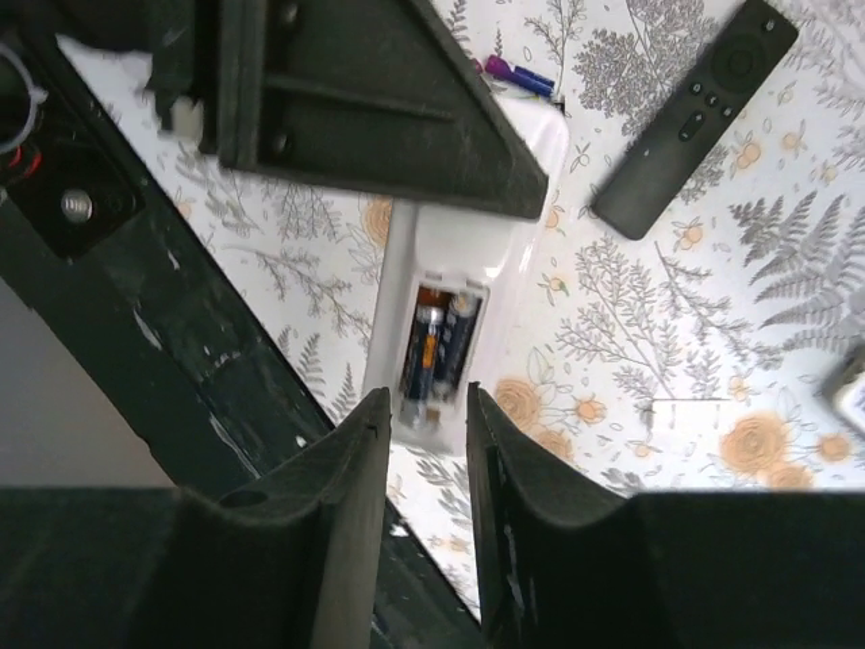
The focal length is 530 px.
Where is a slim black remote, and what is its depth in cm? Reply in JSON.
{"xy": [758, 37], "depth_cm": 30.5}
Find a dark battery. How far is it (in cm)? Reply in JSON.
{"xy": [461, 318], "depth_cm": 17.9}
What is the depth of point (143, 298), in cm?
35.7
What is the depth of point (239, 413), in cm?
37.0
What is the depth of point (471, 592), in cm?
39.1
